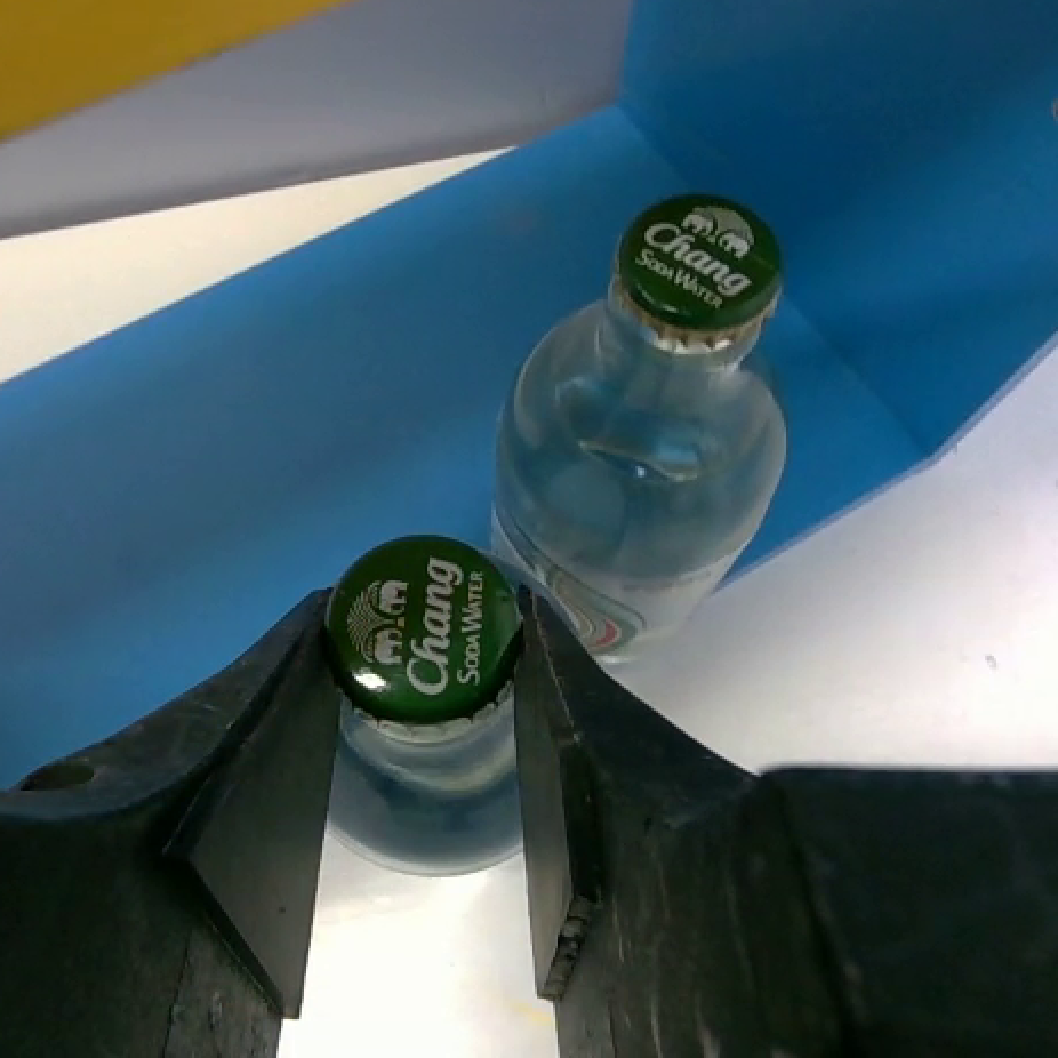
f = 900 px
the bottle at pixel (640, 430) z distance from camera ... 0.174m
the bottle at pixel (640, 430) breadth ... 0.060m
